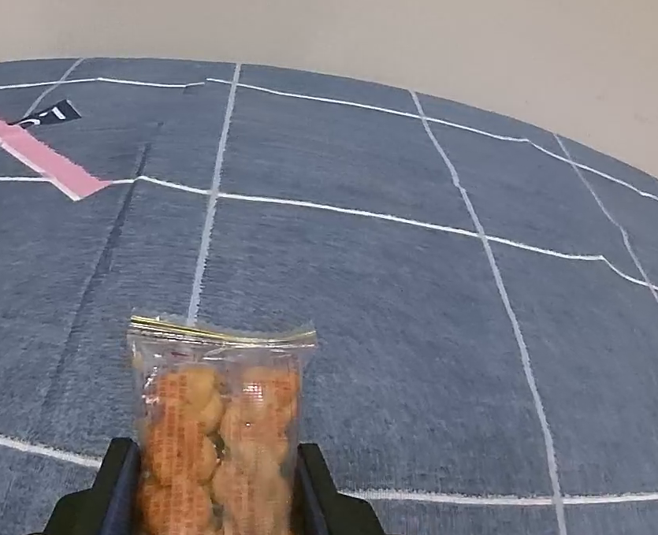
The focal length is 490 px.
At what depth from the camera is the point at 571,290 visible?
0.213m

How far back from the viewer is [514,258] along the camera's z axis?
0.219 m

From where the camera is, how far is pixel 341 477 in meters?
0.124

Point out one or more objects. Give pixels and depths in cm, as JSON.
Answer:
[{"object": "blue grid-pattern cloth", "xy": [374, 287], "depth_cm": 18.2}, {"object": "pink strip", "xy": [42, 157], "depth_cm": 20.4}]

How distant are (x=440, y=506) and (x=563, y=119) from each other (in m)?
0.345

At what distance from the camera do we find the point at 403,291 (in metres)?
0.184

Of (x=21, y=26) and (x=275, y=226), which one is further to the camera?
(x=21, y=26)

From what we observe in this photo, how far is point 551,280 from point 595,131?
23.3 cm

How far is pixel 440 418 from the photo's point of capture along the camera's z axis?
5.74 inches

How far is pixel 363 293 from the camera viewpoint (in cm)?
17.8

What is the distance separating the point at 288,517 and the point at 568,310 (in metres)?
0.163

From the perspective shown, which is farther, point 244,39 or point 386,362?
point 244,39

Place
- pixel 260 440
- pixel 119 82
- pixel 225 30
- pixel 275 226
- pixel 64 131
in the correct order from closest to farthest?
1. pixel 260 440
2. pixel 275 226
3. pixel 64 131
4. pixel 119 82
5. pixel 225 30

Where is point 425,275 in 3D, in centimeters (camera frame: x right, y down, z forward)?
(3.9, 0.2, 19.3)

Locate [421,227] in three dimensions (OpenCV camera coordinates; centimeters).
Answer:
(4.2, -1.9, 21.7)

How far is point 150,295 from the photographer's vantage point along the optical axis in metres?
0.156

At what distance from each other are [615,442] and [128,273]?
0.635ft

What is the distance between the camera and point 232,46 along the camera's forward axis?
32.0cm
